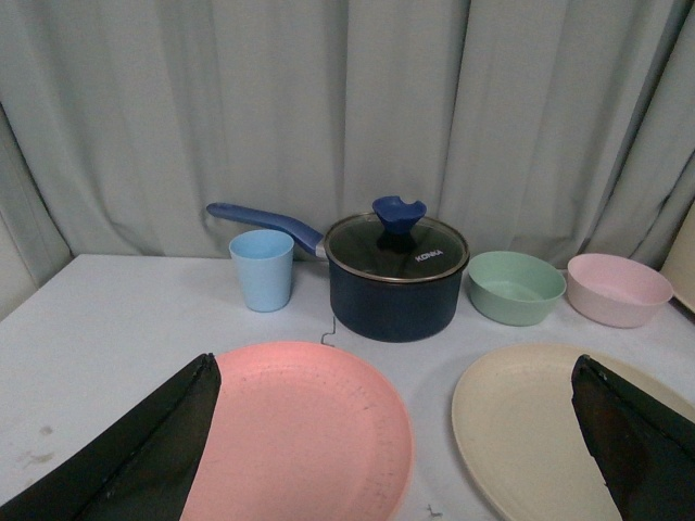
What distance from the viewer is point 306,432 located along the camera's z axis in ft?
1.264

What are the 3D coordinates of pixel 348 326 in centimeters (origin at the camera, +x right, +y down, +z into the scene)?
(0.1, 7.0, 51.7)

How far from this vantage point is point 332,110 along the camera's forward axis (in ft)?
1.666

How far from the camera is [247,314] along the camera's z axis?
54.0 cm

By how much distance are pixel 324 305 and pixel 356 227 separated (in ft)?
0.356

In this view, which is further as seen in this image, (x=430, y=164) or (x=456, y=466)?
(x=430, y=164)

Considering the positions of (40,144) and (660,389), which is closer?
(660,389)

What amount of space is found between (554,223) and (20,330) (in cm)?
69.1

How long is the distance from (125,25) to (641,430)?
552 mm

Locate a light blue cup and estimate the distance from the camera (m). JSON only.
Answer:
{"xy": [264, 270], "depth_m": 0.500}

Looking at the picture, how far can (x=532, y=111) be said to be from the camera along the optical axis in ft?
1.619

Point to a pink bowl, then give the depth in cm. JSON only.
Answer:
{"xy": [620, 288], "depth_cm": 59.1}

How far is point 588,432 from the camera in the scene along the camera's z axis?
3.65 inches

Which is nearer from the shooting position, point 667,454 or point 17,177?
point 667,454

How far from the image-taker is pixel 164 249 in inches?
25.05

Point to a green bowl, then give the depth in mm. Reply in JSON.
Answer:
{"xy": [515, 286], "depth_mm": 591}

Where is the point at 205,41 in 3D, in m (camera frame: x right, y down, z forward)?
(-0.156, -0.248, 0.472)

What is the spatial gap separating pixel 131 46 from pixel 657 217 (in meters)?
0.686

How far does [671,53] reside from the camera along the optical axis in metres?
0.475

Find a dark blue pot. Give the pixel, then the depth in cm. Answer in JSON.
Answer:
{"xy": [393, 292], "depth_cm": 45.5}

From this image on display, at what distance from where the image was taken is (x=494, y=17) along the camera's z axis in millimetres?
439
